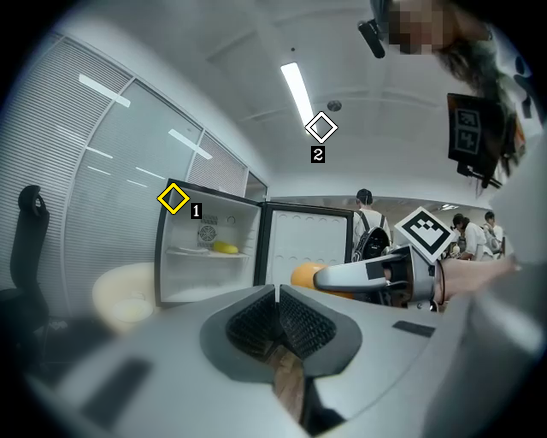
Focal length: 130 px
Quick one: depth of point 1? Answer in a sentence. It's about 0.39 metres away.
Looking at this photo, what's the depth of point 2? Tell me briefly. Roughly 2.35 metres from the viewpoint.
